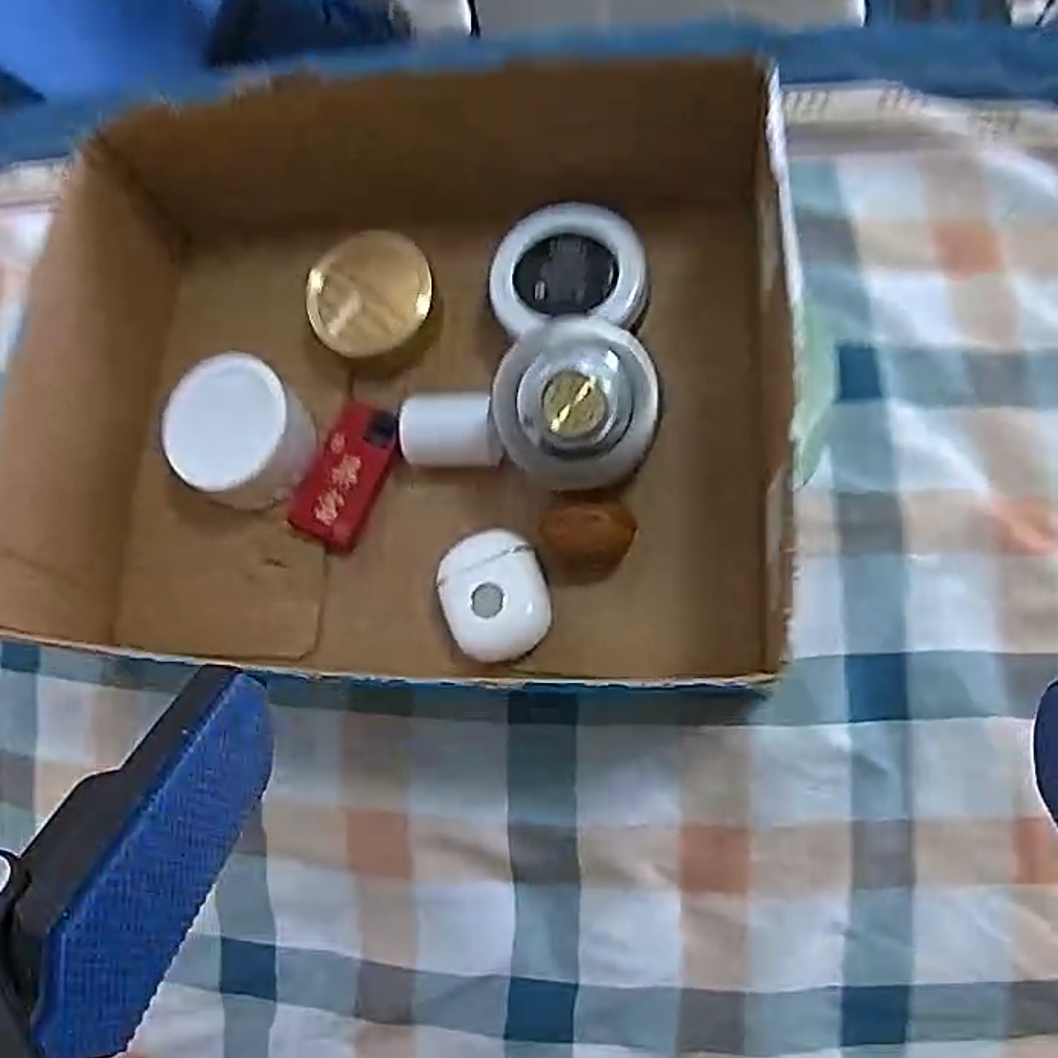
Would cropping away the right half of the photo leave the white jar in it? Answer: Yes.
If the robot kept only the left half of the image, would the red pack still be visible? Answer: Yes.
